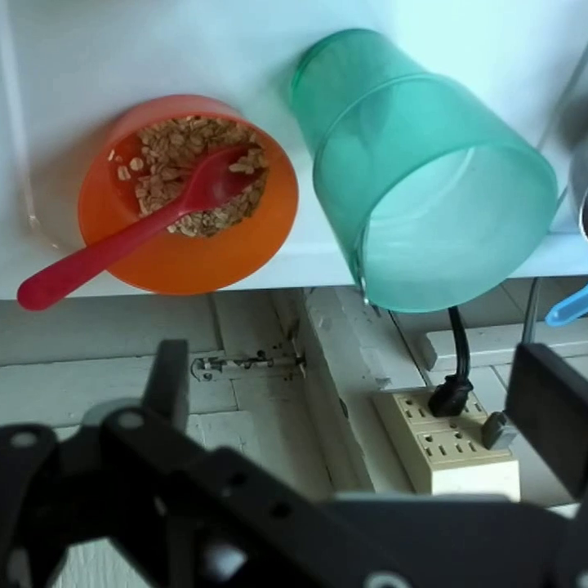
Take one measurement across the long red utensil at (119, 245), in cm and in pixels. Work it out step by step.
True size ≈ 13.5 cm
Opposite edges: (27, 309), (232, 168)
Apparent size = √((232 − 27)² + (309 − 168)²) = 249 px
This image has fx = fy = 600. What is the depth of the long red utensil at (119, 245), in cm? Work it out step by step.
Distance = focal length × true size ÷ apparent size = 600 × 13.5 ÷ 249 = 32.5 cm
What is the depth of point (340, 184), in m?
0.250
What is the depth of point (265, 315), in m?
0.713
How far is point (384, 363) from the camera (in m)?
0.629
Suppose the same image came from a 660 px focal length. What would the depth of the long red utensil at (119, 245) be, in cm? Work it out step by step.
Distance = focal length × true size ÷ apparent size = 660 × 13.5 ÷ 249 = 35.8 cm
